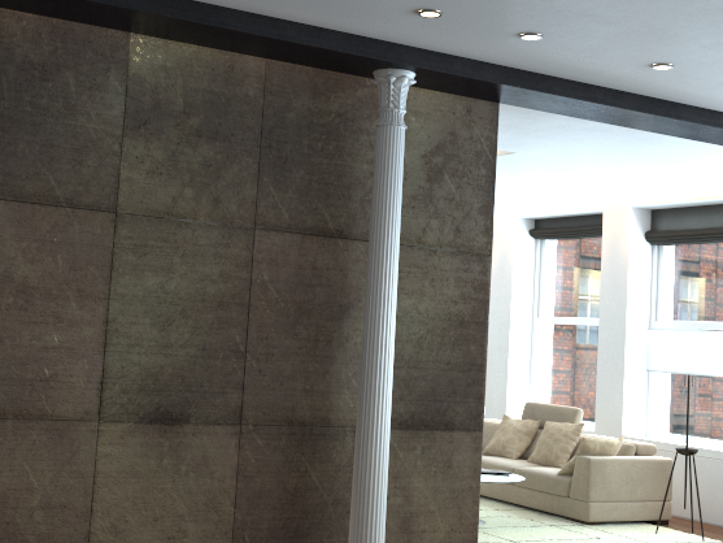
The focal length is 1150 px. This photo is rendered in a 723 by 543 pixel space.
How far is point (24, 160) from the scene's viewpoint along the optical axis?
5.30 metres

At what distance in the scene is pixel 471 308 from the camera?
21.8ft

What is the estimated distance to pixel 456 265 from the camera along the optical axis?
6.60 metres

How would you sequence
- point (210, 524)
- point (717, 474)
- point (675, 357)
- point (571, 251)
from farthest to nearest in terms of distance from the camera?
point (571, 251) > point (717, 474) > point (675, 357) > point (210, 524)

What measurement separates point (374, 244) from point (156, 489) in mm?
1653

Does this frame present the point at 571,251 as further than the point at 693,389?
Yes

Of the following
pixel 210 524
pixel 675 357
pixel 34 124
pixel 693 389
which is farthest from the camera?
pixel 693 389

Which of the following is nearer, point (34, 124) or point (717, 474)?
point (34, 124)

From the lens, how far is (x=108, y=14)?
525 centimetres

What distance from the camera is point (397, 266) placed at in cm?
605

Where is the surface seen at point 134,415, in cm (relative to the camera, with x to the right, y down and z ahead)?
(-110, 70, 558)

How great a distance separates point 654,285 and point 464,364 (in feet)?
19.6

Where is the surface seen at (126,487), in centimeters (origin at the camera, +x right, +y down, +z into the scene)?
(-113, 104, 555)

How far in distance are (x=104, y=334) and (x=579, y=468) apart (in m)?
5.81

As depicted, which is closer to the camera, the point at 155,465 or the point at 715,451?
the point at 155,465

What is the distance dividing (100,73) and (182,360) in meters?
1.47

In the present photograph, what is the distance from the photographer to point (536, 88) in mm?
6372

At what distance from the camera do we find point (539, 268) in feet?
44.8

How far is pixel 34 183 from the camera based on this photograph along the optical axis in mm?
5329

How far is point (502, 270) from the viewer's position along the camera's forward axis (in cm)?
1366

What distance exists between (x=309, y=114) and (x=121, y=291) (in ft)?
4.62

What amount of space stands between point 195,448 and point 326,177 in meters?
1.58

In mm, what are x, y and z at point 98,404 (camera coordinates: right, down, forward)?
(-1261, 636, 5481)
